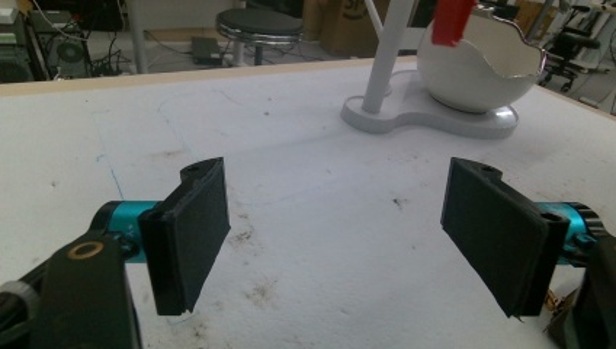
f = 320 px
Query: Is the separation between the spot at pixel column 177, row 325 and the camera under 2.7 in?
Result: nope
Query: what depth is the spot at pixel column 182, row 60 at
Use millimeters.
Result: The spot at pixel column 182, row 60 is at a depth of 1983 mm.
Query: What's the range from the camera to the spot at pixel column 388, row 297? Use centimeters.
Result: From where the picture was taken, the spot at pixel column 388, row 297 is about 17.4 cm away.
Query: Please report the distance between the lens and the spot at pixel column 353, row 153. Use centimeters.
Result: From where the picture was taken, the spot at pixel column 353, row 153 is about 28.7 cm away.
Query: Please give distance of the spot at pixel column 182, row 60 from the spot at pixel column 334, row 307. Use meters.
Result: The distance separating the spot at pixel column 182, row 60 and the spot at pixel column 334, row 307 is roughly 2.142 m.
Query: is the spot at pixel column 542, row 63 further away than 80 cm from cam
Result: nope
